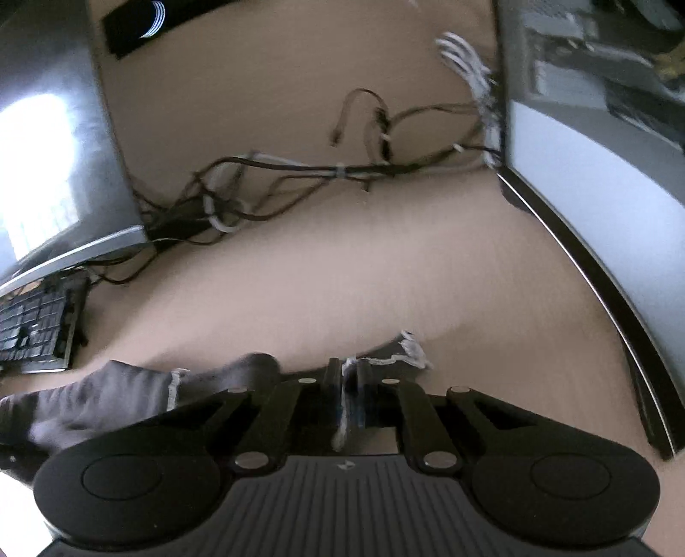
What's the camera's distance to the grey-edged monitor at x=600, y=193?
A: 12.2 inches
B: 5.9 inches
B

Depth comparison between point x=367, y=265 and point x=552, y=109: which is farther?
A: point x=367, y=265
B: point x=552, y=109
A

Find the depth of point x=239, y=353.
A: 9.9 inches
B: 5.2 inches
A

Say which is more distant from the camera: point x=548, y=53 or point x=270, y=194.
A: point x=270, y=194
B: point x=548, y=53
A

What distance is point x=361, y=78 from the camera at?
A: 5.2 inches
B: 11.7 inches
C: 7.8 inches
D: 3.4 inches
B

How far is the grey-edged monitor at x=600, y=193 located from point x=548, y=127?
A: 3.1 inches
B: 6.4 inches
A

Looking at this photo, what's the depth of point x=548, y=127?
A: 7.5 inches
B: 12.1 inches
A

